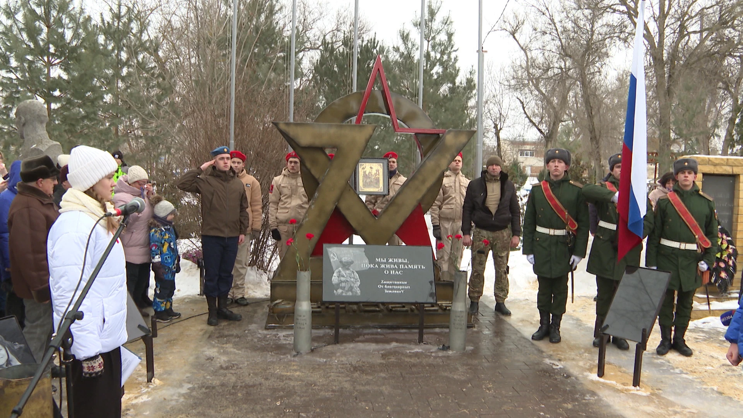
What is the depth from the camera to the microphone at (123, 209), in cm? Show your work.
Opposite edges: (105, 213), (144, 205)
Physical size across the view ≈ 18.6 cm
Size in the image = √((144 − 105)² + (213 − 205)²) = 40 px
Focal length ≈ 560 px
Distance = focal length × physical size ÷ size in the image = 560 × 18.6 ÷ 40 = 260.4 cm
